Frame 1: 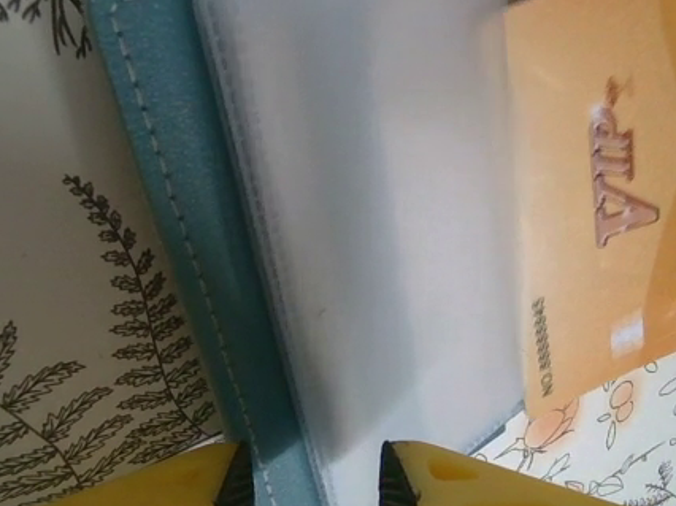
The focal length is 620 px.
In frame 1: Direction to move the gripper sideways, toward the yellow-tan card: right.
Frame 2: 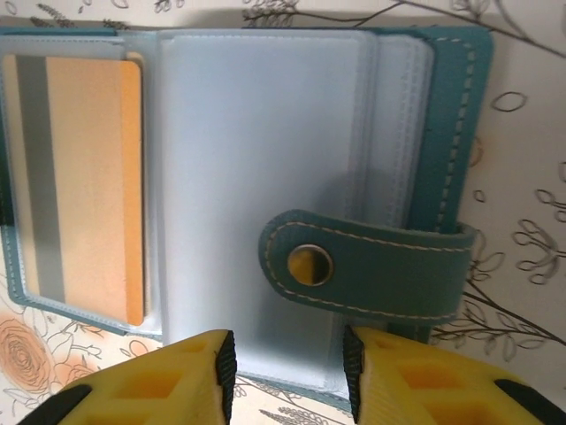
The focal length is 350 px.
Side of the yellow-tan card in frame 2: left.
